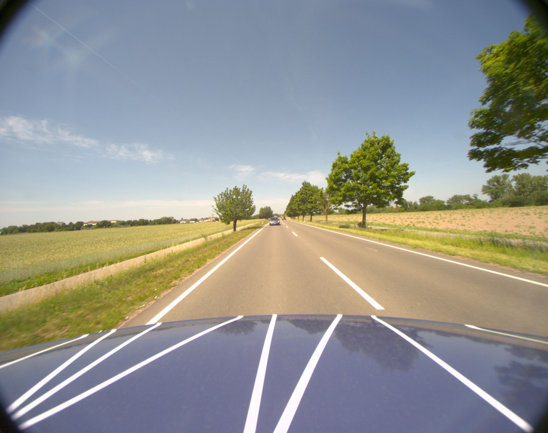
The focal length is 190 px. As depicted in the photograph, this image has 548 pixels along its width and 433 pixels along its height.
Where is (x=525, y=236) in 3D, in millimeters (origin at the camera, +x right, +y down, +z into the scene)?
(19512, 1351, 14970)

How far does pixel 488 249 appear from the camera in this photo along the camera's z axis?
7632 millimetres

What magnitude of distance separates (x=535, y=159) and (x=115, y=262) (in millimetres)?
21848

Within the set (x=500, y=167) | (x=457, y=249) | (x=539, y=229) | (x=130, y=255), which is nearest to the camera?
(x=500, y=167)

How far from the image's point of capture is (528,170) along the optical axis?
673 cm

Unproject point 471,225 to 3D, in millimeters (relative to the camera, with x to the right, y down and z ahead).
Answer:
(25163, 927, 24651)

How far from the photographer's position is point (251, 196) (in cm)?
2890

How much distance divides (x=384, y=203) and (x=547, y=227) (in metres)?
16.5

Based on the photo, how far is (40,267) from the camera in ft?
34.9

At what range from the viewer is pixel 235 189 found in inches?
1070

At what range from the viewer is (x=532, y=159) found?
6.64m

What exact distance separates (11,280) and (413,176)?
92.8 feet

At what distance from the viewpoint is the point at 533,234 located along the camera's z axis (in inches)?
601

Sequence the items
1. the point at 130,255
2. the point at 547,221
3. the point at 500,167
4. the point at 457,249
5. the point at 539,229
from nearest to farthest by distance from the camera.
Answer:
the point at 500,167 → the point at 457,249 → the point at 130,255 → the point at 539,229 → the point at 547,221

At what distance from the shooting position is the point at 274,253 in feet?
28.6

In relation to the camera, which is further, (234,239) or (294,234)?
(294,234)

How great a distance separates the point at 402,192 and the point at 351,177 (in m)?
5.23

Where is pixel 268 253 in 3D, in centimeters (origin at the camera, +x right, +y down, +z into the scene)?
(-29, 160, 884)

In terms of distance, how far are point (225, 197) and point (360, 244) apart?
21149 millimetres

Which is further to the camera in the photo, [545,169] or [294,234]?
[294,234]

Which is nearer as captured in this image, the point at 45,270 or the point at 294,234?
the point at 45,270

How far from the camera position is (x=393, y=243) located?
10.4 meters

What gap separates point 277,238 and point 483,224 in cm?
2960
